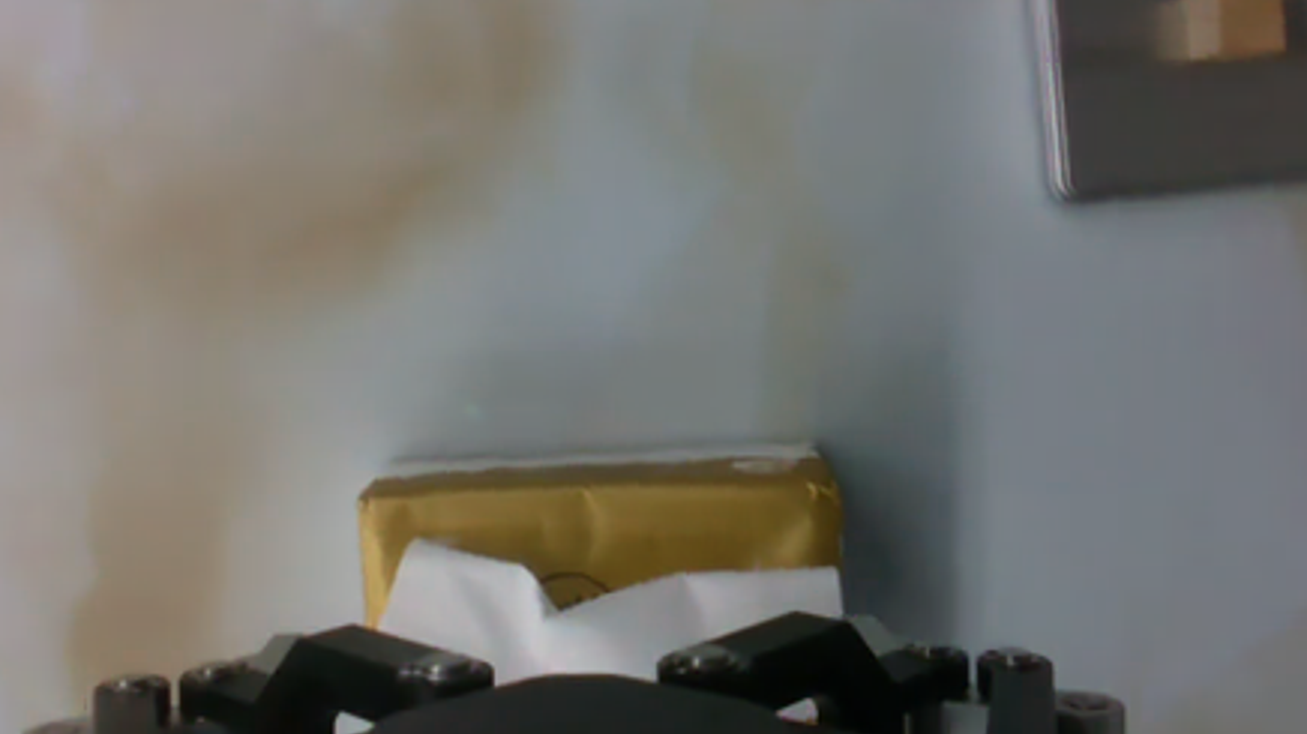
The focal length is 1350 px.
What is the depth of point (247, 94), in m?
0.397
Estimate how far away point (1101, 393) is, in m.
0.411
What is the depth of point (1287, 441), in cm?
41.5
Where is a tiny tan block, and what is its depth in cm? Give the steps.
Position in the image: (1221, 25)
Edges: (1159, 27), (1285, 19)
Size in pixels = √((1285 - 1159)² + (27 - 19)²) = 126 px
Physical size ≈ 3.8 cm
Depth = focal length · physical size / size in pixels = 1350 · 3.8 / 126 = 40.7 cm
